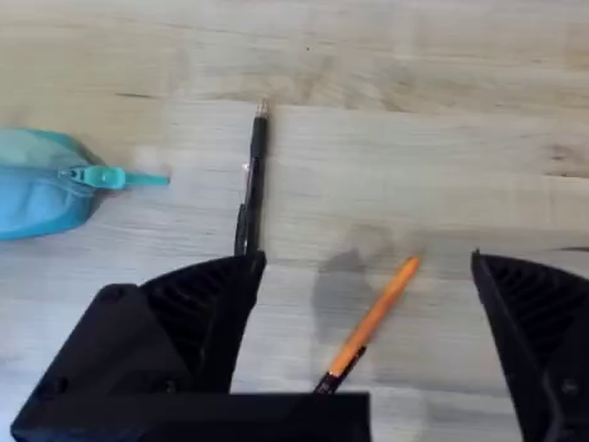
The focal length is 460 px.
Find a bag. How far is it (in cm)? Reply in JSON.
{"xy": [27, 177], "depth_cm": 32.8}
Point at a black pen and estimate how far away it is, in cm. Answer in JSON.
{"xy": [247, 232], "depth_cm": 37.7}
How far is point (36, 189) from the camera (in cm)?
33.7
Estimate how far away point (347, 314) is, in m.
0.38
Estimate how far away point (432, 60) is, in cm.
39.3
